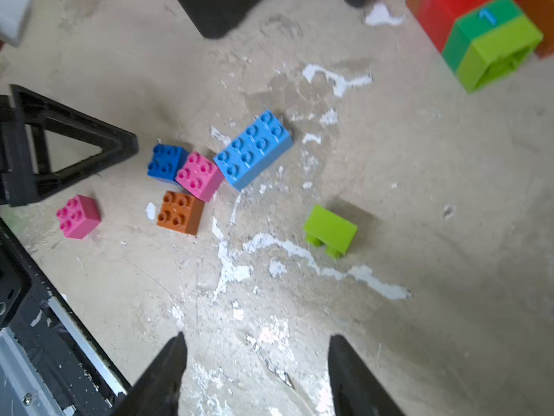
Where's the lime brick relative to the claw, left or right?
Right.
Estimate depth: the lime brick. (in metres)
Approx. 0.176 m.
